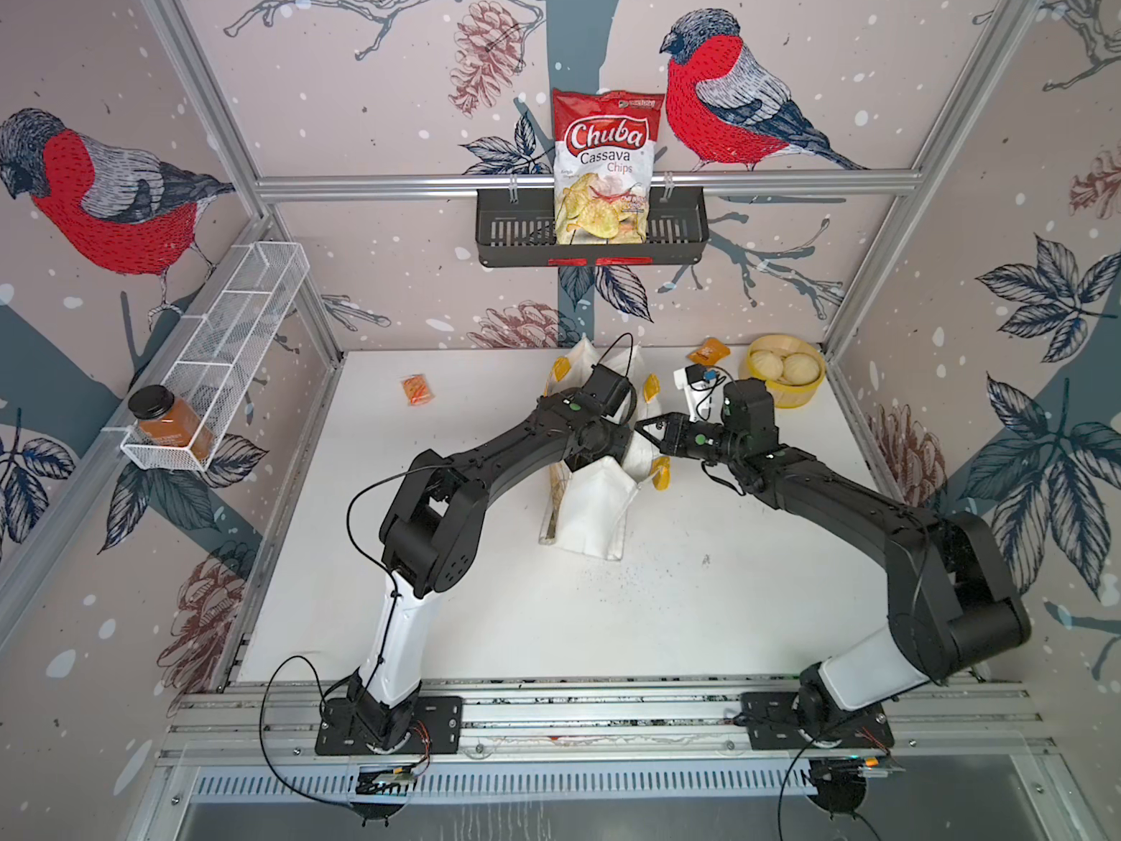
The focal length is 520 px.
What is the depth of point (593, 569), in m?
0.90
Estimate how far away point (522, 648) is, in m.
0.83
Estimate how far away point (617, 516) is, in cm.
80.1
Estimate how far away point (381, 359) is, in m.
1.26
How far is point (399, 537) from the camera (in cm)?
56.0
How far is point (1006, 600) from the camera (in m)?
0.46
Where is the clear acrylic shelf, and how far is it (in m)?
(254, 285), 0.910 m
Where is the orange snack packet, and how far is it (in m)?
(417, 390), 1.137 m
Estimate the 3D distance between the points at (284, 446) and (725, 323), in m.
1.02
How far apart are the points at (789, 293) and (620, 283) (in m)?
0.39
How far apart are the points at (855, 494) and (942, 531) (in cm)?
8.5
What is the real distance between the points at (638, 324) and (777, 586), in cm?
63.7
